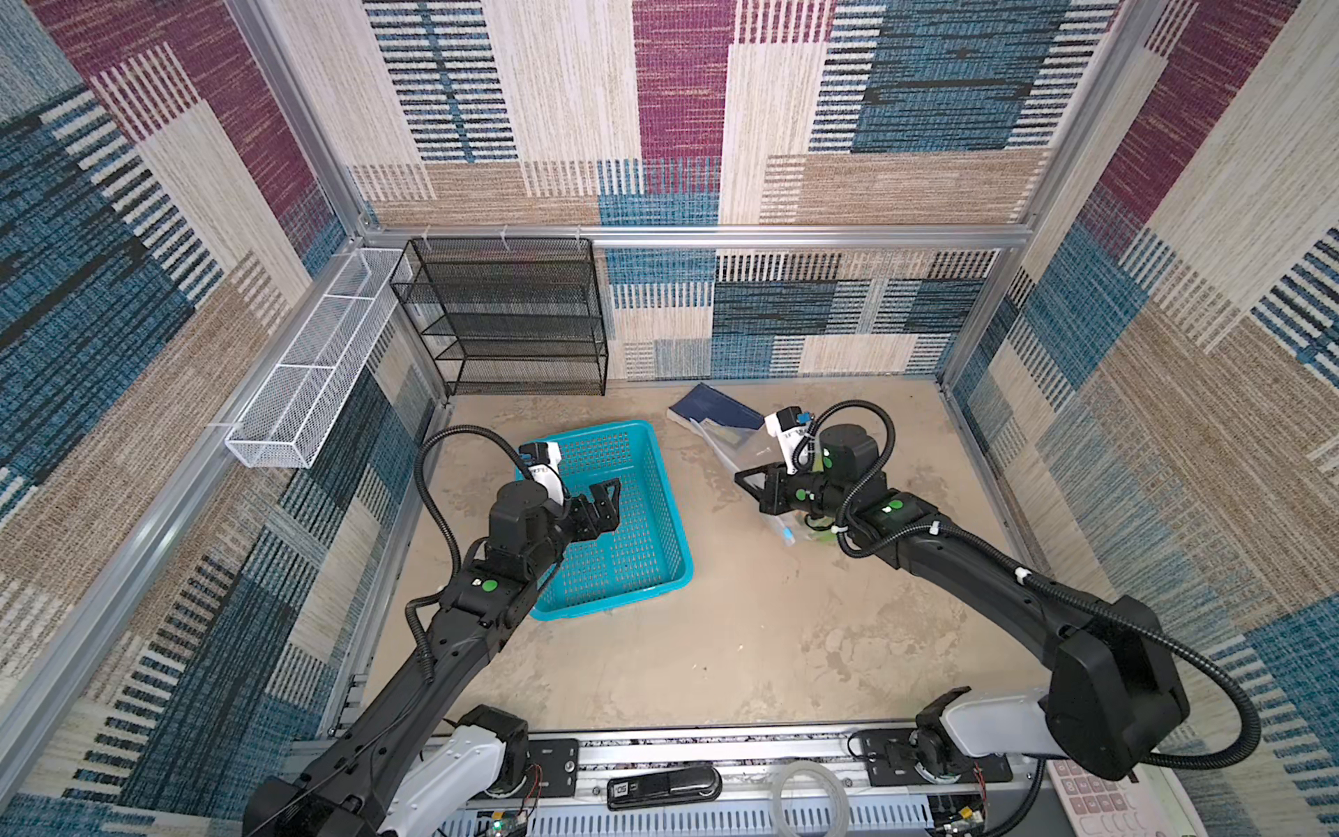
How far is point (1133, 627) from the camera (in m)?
0.414
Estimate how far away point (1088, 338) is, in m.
0.843
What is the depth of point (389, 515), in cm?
105.0
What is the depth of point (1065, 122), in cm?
83.6
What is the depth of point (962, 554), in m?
0.537
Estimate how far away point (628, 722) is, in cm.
78.8
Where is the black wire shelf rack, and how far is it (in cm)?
(496, 317), 112.0 cm
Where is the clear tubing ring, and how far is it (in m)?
(791, 766), 0.717 m
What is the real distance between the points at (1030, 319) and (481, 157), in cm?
100.6
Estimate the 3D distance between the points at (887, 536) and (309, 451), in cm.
72.4
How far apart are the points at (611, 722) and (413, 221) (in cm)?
90.6
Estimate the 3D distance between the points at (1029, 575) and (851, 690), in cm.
41.9
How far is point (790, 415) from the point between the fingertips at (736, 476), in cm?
13.8
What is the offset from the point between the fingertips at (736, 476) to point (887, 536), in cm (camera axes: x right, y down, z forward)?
14.6, 5.1, -21.2
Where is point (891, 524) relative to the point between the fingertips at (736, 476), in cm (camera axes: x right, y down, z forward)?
14.9, 3.7, -21.7
